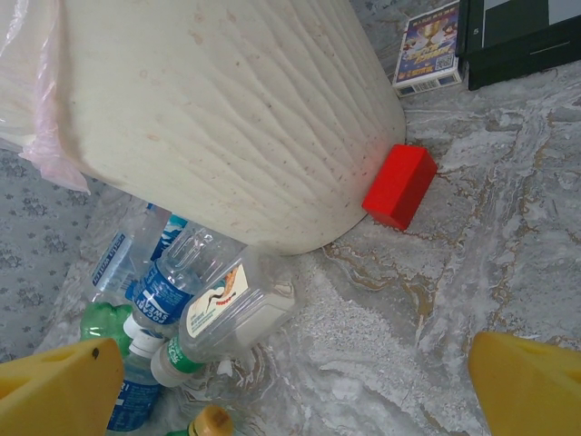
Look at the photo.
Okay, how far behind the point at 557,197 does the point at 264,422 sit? 6.1 centimetres
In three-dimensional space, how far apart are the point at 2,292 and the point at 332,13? 78.0 centimetres
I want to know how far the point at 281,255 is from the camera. 34.7 centimetres
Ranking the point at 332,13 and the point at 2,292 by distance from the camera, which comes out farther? the point at 2,292
